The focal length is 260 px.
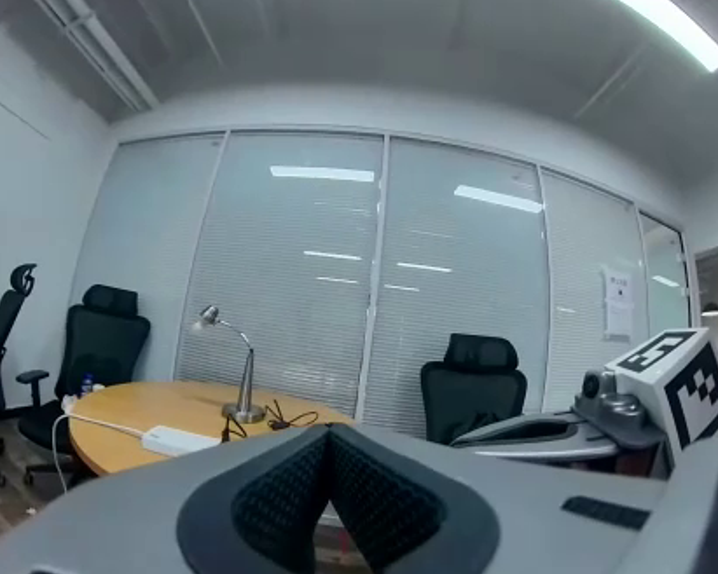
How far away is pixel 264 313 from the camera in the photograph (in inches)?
54.06

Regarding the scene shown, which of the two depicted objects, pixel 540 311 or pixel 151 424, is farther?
pixel 540 311

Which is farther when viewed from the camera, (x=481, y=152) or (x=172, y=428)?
(x=481, y=152)

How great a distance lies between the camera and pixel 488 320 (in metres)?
1.44

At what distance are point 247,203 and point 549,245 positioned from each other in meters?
1.93

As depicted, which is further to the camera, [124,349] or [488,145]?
[488,145]

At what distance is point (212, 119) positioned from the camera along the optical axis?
1596 millimetres

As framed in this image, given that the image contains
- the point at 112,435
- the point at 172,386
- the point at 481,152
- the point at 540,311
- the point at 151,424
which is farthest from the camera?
the point at 481,152

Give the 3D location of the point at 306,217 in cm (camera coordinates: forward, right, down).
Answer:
(148.3, -30.0, -41.0)

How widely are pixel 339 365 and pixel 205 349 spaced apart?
0.78 m

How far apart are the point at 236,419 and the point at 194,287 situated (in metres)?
0.96

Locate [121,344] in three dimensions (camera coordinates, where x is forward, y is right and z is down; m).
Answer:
(1.155, -1.377, 0.332)

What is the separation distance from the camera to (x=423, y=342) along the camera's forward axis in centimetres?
139.2

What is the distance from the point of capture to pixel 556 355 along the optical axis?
1424 millimetres

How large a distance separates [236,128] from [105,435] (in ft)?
6.23

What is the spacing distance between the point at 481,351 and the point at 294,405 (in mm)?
912

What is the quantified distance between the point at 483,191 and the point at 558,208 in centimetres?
59.6

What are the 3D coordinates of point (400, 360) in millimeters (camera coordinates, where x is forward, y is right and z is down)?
(1368, 227, 388)

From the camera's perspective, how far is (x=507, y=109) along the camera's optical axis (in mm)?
1742

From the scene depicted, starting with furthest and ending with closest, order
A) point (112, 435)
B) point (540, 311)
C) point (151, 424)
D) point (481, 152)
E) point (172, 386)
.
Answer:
point (481, 152) > point (540, 311) > point (172, 386) > point (151, 424) > point (112, 435)

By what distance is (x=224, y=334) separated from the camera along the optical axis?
4.395 ft

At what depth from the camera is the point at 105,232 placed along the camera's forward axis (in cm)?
141.2

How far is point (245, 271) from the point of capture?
4.623 ft
